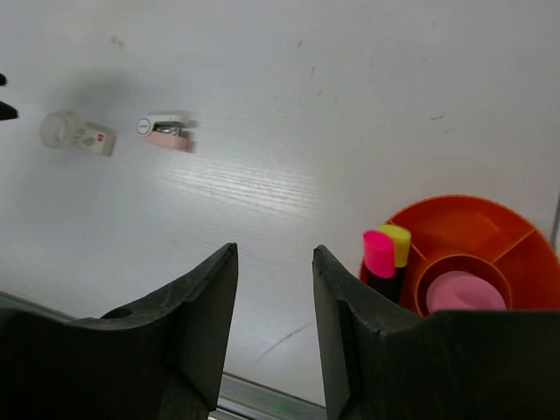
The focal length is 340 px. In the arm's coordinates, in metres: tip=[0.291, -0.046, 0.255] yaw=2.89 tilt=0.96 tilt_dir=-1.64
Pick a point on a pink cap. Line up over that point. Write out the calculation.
Pink cap: at (378, 244)
Where the gripper would land: (339, 239)
Gap right in the picture ≈ 0.043 m
Gap up in the picture ≈ -0.001 m
Picture right, in the arm's axes = (cos(yaw), sin(yaw)) = (cos(2.89), sin(2.89)) = (-0.969, 0.249)
Picture up, in the arm's axes = (-sin(yaw), cos(yaw)) = (-0.249, -0.969)
Move = gap right × picture right + gap up × picture up = 0.043 × (-0.969, 0.249) + (-0.001) × (-0.249, -0.969) = (-0.041, 0.012) m
New position = tip + move = (0.291, -0.046) + (-0.041, 0.012) = (0.250, -0.034) m
Distance to move = √((-0.041)² + 0.012²) = 0.043 m
Lined up before moving (within 0.02 m)? 0.043 ≥ 0.02, so no
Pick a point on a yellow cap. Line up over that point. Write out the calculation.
Yellow cap: at (401, 236)
Where the gripper would land: (339, 239)
Gap right in the picture ≈ 0.059 m
Gap up in the picture ≈ 0.005 m
Picture right, in the arm's axes = (cos(yaw), sin(yaw)) = (cos(2.89), sin(2.89)) = (-0.969, 0.249)
Picture up, in the arm's axes = (-sin(yaw), cos(yaw)) = (-0.249, -0.969)
Move = gap right × picture right + gap up × picture up = 0.059 × (-0.969, 0.249) + 0.005 × (-0.249, -0.969) = (-0.058, 0.010) m
New position = tip + move = (0.291, -0.046) + (-0.058, 0.010) = (0.233, -0.036) m
Distance to move = √((-0.058)² + 0.010²) = 0.059 m
Lined up before moving (within 0.02 m)? 0.059 ≥ 0.02, so no
